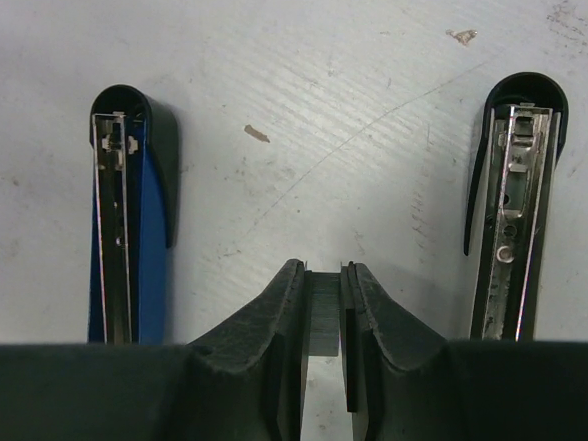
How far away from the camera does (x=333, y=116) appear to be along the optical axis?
0.589ft

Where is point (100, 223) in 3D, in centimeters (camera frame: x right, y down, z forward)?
(-7.6, 0.1, 17.9)

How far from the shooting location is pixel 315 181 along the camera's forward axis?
0.184 meters

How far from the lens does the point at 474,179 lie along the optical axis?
154 millimetres

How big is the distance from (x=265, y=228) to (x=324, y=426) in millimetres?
92

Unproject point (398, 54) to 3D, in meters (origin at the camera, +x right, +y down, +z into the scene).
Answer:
(0.042, -0.067, 0.171)

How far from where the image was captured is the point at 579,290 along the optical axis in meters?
0.161

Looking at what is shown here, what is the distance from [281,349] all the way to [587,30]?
0.165m

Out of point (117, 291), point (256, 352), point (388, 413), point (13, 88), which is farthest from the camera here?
point (13, 88)

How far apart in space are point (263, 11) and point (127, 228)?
10.5 cm

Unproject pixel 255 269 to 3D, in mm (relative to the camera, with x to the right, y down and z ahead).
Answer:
(-16, 22, 194)

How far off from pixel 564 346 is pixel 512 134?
0.404 ft

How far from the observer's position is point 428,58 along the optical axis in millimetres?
168

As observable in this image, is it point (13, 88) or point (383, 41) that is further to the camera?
point (13, 88)

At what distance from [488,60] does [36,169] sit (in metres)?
0.210

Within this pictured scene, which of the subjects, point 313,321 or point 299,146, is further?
point 299,146

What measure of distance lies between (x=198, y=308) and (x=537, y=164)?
15.2cm

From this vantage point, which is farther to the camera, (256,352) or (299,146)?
(299,146)

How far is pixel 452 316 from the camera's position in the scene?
17.4 cm

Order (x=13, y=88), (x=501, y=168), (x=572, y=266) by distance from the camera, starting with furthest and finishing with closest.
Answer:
(x=13, y=88)
(x=572, y=266)
(x=501, y=168)

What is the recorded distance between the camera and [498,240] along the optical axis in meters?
0.142

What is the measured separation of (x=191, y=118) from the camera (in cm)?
19.6

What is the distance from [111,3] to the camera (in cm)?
20.0
